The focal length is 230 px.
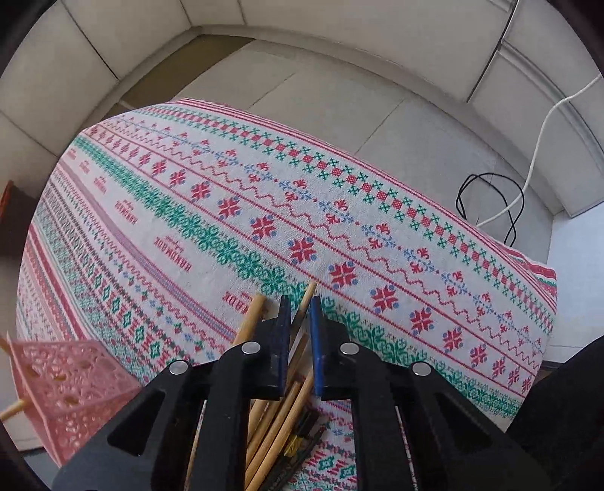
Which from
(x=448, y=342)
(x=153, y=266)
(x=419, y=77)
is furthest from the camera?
(x=419, y=77)

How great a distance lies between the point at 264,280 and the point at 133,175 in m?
0.162

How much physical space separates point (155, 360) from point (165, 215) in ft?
0.353

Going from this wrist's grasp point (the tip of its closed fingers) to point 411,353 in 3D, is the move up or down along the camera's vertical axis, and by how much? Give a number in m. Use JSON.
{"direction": "down", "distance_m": 0.029}

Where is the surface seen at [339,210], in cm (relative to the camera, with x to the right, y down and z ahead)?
(2.3, -2.3, 14.1)

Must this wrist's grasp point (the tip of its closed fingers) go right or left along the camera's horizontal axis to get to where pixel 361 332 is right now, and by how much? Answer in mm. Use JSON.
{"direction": "right", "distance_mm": 34}

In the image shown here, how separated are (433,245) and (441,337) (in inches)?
2.31

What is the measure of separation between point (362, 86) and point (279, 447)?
2.259 feet

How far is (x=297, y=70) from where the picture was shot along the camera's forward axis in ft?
1.719

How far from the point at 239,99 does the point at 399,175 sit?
44.0 centimetres

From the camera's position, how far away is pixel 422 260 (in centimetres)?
13.0

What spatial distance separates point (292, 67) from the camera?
1.735ft

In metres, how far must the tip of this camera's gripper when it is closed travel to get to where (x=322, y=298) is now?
0.013

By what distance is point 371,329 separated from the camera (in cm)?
12.4

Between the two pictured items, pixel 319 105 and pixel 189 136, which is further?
pixel 319 105

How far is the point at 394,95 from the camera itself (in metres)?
0.478

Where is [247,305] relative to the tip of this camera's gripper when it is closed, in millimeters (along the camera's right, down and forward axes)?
(-32, 0, 3)

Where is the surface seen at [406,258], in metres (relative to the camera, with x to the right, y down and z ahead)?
(0.063, 0.007, 0.131)

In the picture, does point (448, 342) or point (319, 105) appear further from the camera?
point (319, 105)

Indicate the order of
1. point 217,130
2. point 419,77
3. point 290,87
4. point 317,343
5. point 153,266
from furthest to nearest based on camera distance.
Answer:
1. point 290,87
2. point 419,77
3. point 217,130
4. point 153,266
5. point 317,343

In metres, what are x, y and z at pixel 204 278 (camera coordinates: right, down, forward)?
(-0.063, 0.020, 0.139)

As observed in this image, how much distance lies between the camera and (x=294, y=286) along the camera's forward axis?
0.134 metres

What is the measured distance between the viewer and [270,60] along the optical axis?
548 mm

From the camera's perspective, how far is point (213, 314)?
134 millimetres

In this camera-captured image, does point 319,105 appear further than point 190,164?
Yes

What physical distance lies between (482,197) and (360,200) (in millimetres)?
452

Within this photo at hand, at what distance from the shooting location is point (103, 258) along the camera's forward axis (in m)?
0.151
